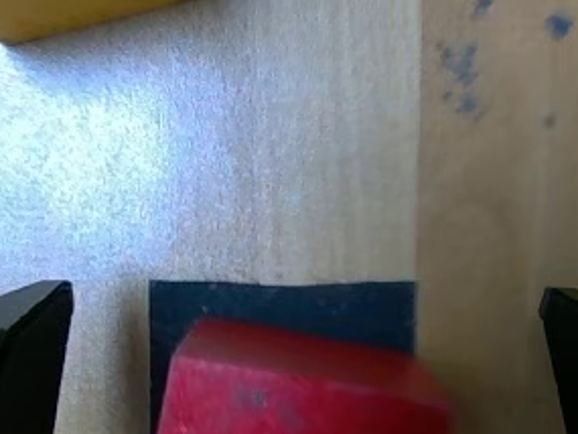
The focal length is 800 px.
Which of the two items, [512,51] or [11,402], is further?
[512,51]

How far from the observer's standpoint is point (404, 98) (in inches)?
5.93

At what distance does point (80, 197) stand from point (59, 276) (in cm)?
1.6

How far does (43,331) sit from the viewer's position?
11.3 cm

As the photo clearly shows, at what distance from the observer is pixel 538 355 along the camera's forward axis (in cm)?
15.1

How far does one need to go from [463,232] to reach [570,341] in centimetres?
3.9

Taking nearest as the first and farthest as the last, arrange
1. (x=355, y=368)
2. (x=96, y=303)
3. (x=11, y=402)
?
(x=11, y=402), (x=355, y=368), (x=96, y=303)

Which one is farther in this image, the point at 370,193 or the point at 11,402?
the point at 370,193

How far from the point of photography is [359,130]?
151 mm

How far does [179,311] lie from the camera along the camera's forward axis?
0.491 ft

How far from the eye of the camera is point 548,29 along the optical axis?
0.151 meters

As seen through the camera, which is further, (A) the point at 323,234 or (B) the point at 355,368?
(A) the point at 323,234

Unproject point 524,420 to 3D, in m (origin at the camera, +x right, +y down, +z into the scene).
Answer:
(0.044, 0.038, 0.150)

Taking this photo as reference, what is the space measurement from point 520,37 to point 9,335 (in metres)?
0.104

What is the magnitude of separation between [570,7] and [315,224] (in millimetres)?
61

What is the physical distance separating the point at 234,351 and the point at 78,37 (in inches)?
2.73

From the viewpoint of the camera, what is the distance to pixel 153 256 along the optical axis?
15.0 centimetres

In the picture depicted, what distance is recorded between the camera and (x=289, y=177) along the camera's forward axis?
15.0 cm

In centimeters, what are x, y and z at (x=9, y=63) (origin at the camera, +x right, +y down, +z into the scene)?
(-5.3, -2.9, 15.0)

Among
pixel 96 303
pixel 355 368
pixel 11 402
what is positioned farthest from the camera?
pixel 96 303

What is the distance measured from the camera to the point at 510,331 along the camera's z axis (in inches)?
5.92

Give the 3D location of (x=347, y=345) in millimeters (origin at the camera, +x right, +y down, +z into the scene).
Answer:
(10, 23, 143)

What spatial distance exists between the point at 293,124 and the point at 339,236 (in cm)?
2.2
